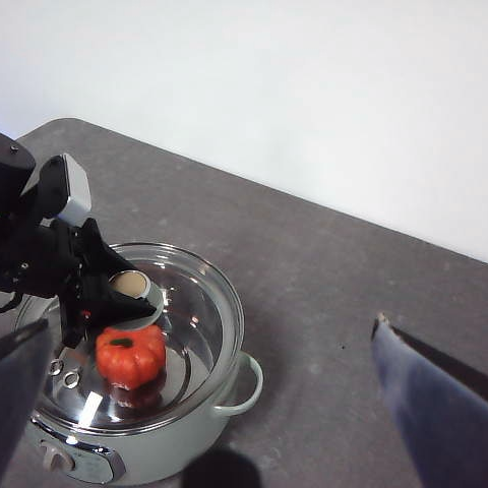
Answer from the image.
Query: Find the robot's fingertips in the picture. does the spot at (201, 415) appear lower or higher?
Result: In the picture, the spot at (201, 415) appears lower than the robot's fingertips.
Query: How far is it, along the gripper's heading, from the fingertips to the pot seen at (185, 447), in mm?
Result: 240 mm from the fingertips.
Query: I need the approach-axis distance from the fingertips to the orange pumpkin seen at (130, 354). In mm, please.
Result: 306 mm forward.
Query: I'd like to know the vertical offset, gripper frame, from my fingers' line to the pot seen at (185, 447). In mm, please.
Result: Jog 286 mm down.
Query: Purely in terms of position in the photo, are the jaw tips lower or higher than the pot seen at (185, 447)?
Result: The jaw tips are higher in the photo.
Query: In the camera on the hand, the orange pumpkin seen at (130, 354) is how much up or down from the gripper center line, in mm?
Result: The orange pumpkin seen at (130, 354) is 222 mm down.
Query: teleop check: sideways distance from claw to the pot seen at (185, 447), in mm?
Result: Looks like 27 mm left.
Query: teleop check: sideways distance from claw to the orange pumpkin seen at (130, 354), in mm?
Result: 89 mm left, approximately.
